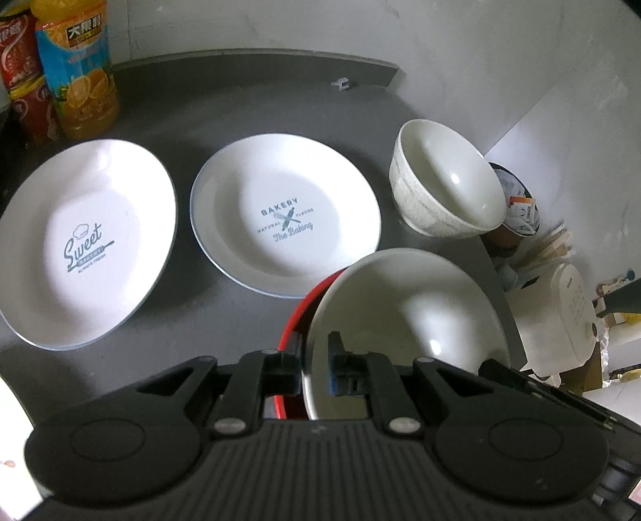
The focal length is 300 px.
The surface at x=342, y=223 appears at a camera distance of 290 millimeters.
The z-distance from the camera to the surface at x=404, y=136 is 292 millimeters.
The surface at x=249, y=437 is at a depth of 55 millimeters.
Measured from the camera, the surface at x=397, y=168 is 277 millimeters away.
